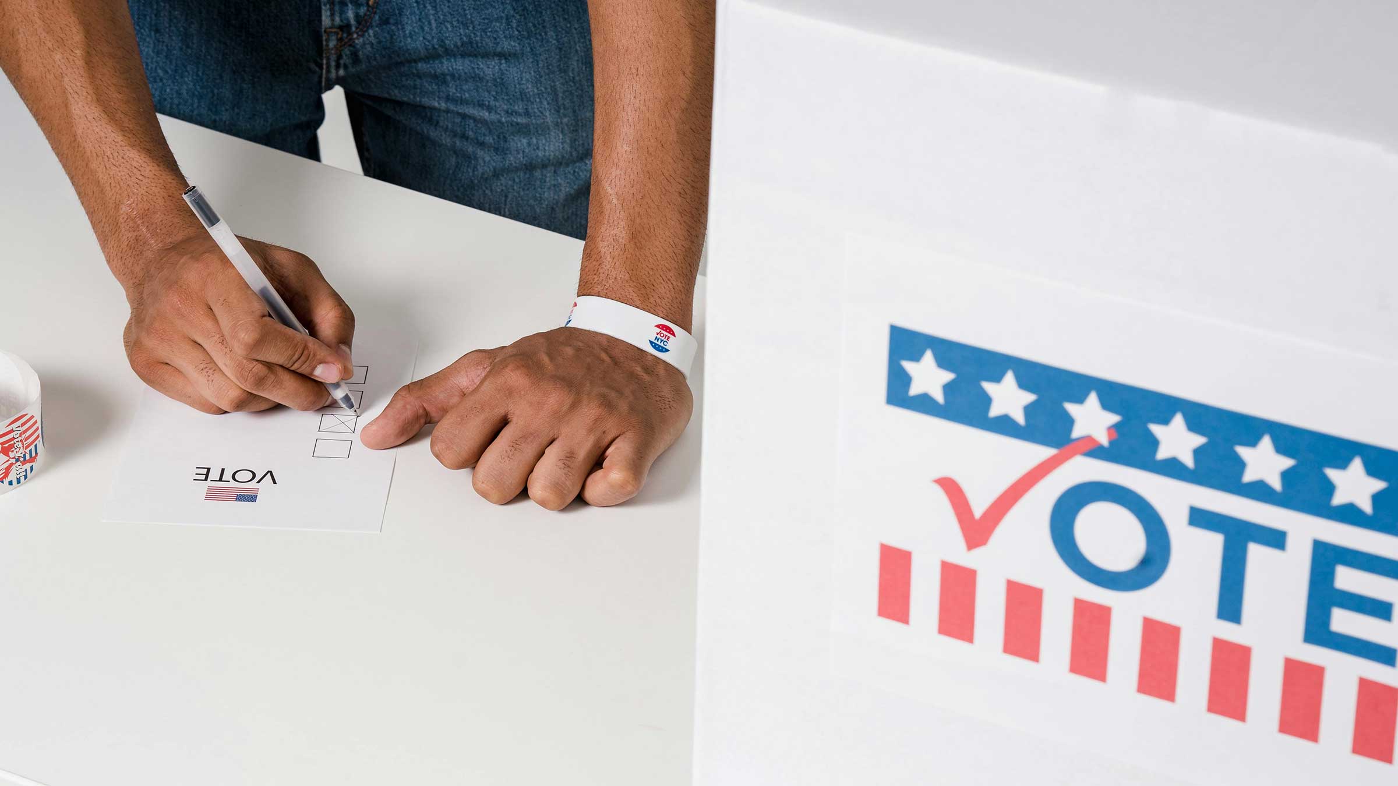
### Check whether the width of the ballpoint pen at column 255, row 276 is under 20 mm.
Yes.

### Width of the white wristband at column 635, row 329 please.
About 17 mm.

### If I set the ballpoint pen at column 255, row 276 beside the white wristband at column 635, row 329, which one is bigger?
The ballpoint pen.

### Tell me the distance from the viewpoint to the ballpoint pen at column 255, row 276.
About 769 mm.

